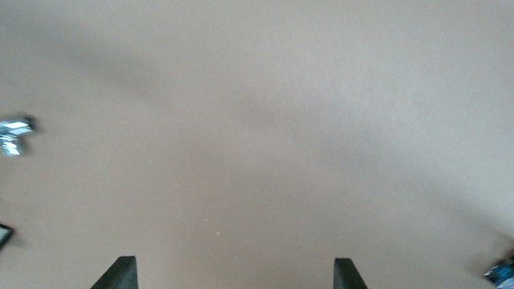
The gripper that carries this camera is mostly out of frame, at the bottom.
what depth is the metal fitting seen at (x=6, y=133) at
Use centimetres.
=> Approximately 34.0 centimeters
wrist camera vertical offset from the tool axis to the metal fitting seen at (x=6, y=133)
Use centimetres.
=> Up: 6.3 centimeters
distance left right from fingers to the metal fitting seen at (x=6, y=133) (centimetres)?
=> Left: 24.5 centimeters
